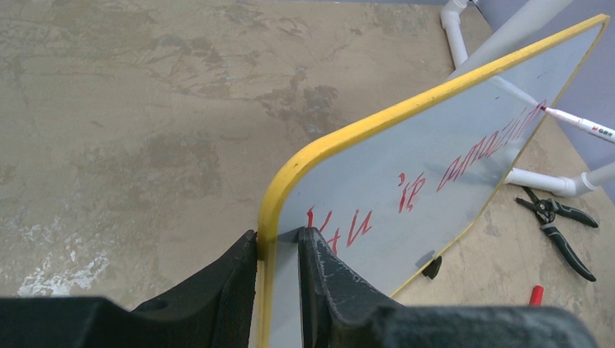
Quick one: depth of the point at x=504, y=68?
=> Its depth is about 20.0cm.
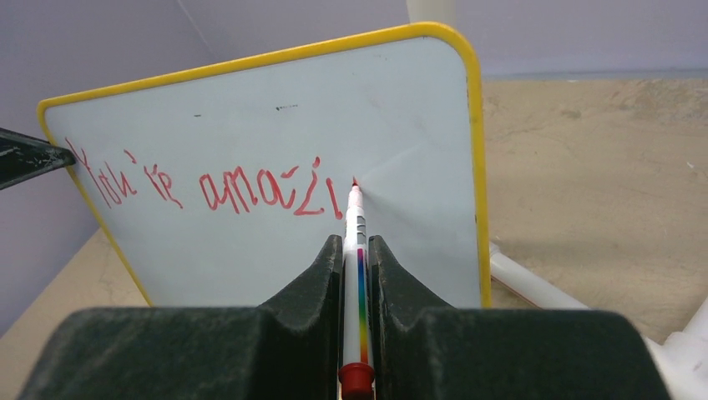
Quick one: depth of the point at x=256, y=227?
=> Its depth is about 26.5cm.
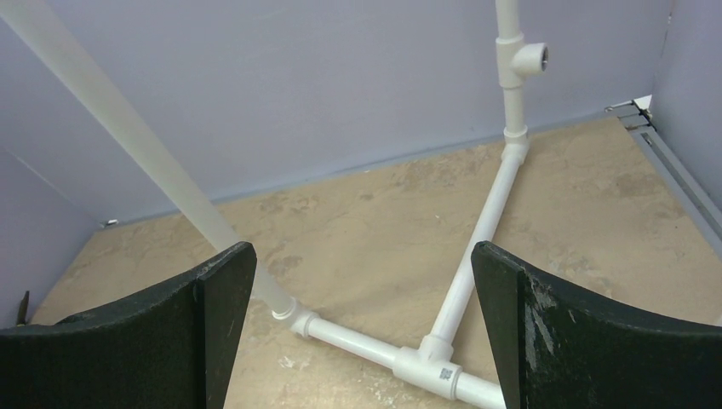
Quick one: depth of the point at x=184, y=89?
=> Its depth is about 63.1cm.
